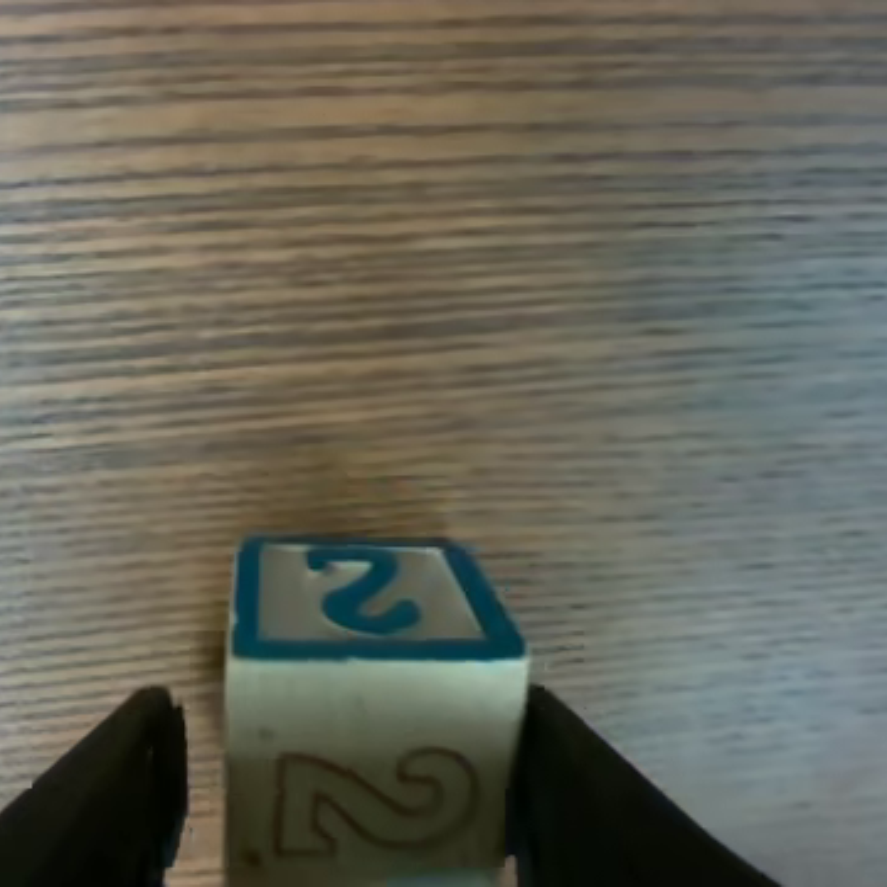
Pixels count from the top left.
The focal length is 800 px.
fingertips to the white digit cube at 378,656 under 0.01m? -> No.
